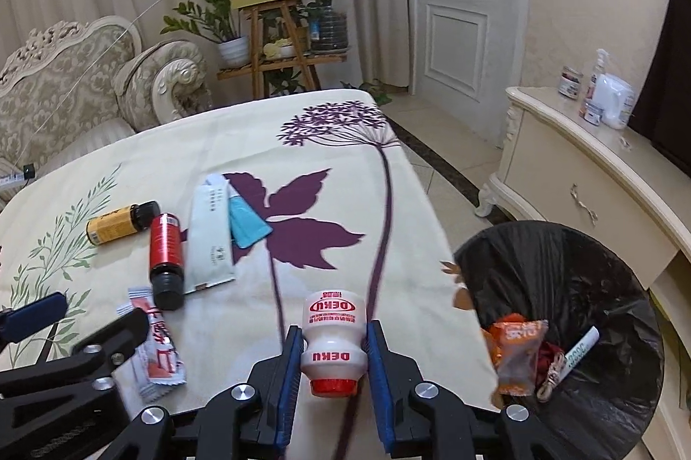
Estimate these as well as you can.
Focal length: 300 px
Query: what is distance of the small yogurt bottle located at (333, 316) to the camera
Give it in cm. Tell me briefly.
Result: 10.9 cm.
Query: When you look at this photo, can you tell me which of the two, the cream sideboard or the black-lined trash bin, is positioned farther away from the camera that took it? Answer in a sentence.
Result: It's the cream sideboard.
Query: Set the gripper width for the small yogurt bottle located at (333, 316): how wide is it in cm? Tell me briefly.
Result: Looks like 1.9 cm.
Query: what is distance between the small yogurt bottle located at (333, 316) and the black-lined trash bin located at (536, 269)
Give it in cm. Tell me briefly.
Result: Best guess: 28.1 cm.
